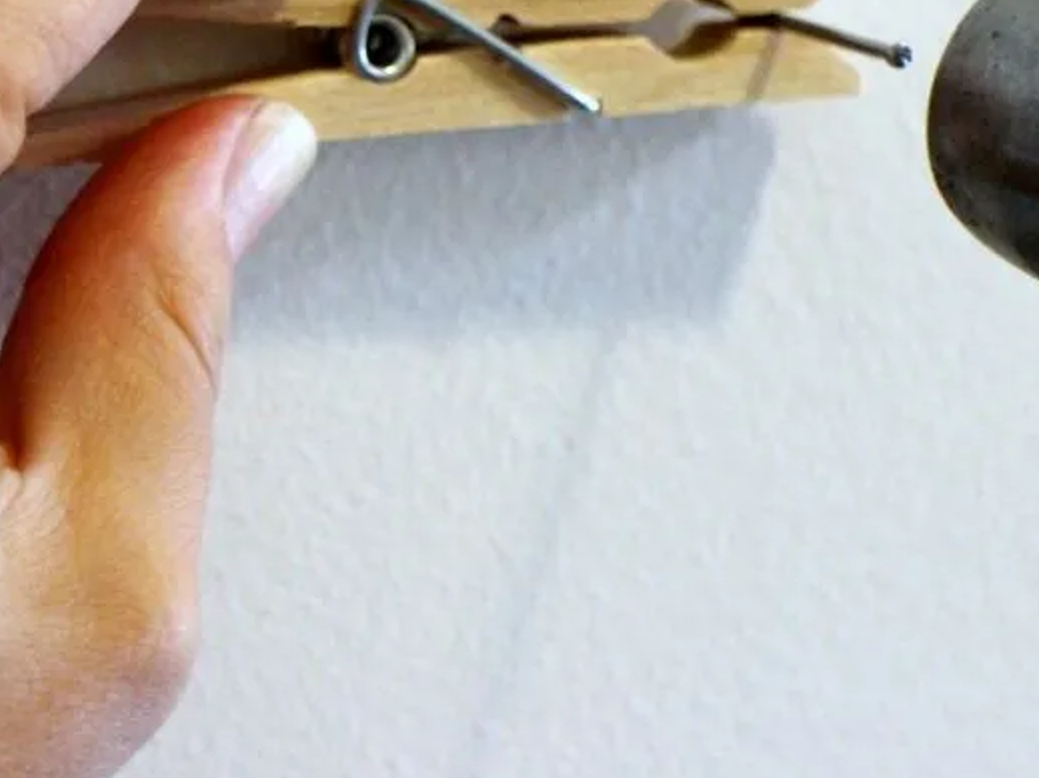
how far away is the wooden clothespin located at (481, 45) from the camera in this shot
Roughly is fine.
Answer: 264 mm
